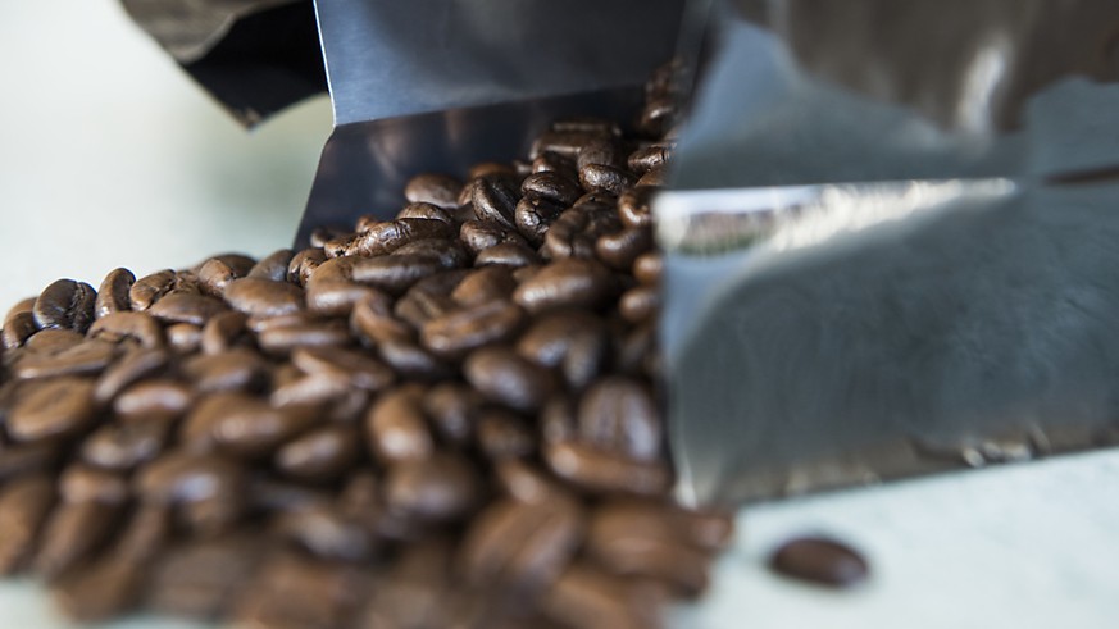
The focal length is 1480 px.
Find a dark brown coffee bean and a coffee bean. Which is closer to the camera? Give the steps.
Dark brown coffee bean: at (521, 545), depth ≈ 13.6 cm
Coffee bean: at (472, 328), depth ≈ 15.8 cm
Comparison: 13.6 < 15.8
Closer to the camera: dark brown coffee bean
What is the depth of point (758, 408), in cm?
15.3
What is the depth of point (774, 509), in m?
0.154
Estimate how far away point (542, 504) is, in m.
0.140
